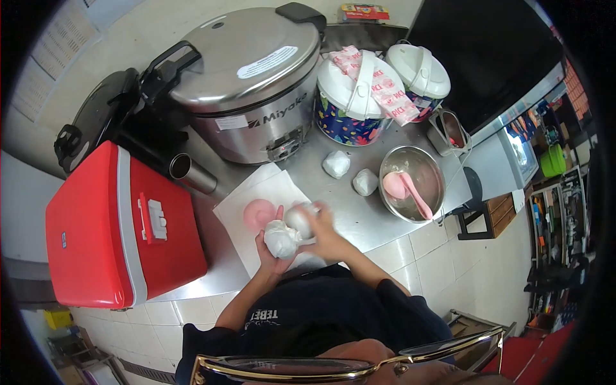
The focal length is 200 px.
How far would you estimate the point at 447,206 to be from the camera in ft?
1.968

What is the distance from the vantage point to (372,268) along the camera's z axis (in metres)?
0.363

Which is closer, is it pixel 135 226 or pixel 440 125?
pixel 135 226

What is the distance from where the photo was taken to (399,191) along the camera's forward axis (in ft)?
1.787

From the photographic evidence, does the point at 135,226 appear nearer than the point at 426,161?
Yes

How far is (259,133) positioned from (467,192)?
822 mm

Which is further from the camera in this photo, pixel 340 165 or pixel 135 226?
pixel 340 165

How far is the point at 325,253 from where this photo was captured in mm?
387

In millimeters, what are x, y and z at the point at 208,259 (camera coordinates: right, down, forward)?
(-294, 210, 560)

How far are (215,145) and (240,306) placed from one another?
1.415 feet

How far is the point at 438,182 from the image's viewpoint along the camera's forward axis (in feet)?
1.689

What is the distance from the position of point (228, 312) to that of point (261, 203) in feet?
0.992

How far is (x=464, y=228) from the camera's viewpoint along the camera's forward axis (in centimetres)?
118.6

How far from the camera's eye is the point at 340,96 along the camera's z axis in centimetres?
43.5

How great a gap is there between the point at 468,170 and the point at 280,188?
120.1 cm

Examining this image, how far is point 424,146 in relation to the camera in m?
0.640

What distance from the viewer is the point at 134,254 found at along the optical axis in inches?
9.69

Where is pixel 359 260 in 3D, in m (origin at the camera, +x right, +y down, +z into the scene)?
(0.118, 0.133, 0.369)

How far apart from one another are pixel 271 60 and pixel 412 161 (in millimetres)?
524

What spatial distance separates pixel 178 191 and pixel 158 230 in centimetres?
19.6

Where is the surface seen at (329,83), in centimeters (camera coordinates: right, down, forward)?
(7.1, -27.5, 43.7)
